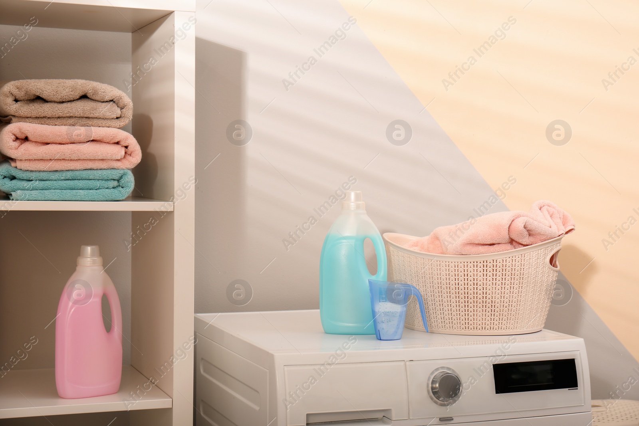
what is distance of the folded pink towel seen at (498, 231) to the camera
Reply in plain English. -> The folded pink towel seen at (498, 231) sits 1.66 m from the camera.
Could you estimate how far the blue measuring cup is from the camera? Reply in plain English. -> The picture puts the blue measuring cup at a depth of 1.60 m.
Could you figure out which of the teal detergent bottle seen at (349, 270) and pixel (540, 84) is farther away? Reply in plain English. -> Between the teal detergent bottle seen at (349, 270) and pixel (540, 84), the more distant from the lens is pixel (540, 84).
